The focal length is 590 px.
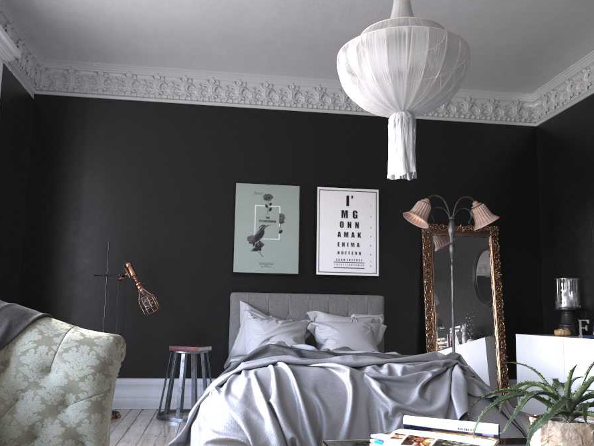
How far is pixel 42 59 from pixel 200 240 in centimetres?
271

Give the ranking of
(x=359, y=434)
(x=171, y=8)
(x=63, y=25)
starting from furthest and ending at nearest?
(x=63, y=25) → (x=171, y=8) → (x=359, y=434)

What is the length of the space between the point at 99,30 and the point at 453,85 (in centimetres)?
416

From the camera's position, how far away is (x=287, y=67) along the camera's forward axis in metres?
6.96

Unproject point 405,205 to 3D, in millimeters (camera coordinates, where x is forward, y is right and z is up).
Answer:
(7281, 1338, 212)

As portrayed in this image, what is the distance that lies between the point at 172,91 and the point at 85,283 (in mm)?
2442

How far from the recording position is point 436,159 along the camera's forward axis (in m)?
7.43

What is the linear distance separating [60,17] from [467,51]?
4261 mm

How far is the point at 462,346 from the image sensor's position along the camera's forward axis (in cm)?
696

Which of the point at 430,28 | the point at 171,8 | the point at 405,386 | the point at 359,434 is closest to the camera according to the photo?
the point at 430,28

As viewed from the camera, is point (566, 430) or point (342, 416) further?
point (342, 416)

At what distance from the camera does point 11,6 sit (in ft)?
18.6

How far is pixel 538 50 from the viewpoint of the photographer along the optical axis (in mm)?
6397

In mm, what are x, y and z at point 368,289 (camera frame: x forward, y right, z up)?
(7061, 854, -791)

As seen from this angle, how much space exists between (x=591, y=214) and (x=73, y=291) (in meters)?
5.77

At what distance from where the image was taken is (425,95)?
3350mm

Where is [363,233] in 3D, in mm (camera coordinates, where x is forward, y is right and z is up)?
(7103, 793, -121)

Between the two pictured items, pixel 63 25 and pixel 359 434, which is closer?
pixel 359 434

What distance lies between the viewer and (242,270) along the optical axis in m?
6.84

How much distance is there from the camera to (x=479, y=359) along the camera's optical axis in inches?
274

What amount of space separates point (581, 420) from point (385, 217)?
17.9 ft

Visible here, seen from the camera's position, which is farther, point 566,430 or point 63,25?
point 63,25

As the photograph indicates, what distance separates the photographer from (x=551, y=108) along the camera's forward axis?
726 cm
